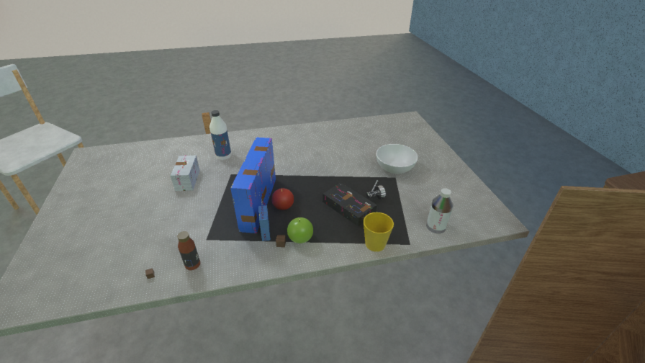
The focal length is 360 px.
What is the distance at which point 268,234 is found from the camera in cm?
111.7

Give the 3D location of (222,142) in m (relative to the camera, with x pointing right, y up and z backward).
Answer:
(-0.398, 0.157, -1.435)

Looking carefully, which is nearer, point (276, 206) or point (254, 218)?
point (254, 218)

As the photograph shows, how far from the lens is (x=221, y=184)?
1357 millimetres

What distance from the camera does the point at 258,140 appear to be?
49.45 inches

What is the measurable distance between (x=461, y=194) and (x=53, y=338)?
1.946 metres

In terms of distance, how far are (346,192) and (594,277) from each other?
2.777ft

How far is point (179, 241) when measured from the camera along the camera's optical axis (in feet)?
3.216

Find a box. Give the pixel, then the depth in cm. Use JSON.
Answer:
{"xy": [185, 173], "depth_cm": 128.9}

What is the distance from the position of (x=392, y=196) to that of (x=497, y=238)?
366mm

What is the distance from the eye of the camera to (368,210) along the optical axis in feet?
3.892

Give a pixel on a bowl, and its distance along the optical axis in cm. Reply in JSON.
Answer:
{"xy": [396, 158], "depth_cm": 147.6}

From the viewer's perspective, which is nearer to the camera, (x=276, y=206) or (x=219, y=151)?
(x=276, y=206)

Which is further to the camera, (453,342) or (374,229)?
(453,342)

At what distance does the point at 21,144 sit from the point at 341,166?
203.7 centimetres

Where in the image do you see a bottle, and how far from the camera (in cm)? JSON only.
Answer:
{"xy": [219, 137], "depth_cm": 141.8}

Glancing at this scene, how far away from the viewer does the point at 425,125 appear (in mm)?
1716

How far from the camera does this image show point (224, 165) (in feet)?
4.765

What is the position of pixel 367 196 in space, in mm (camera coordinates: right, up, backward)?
(160, -52, -1275)

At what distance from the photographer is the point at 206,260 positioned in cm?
107.1
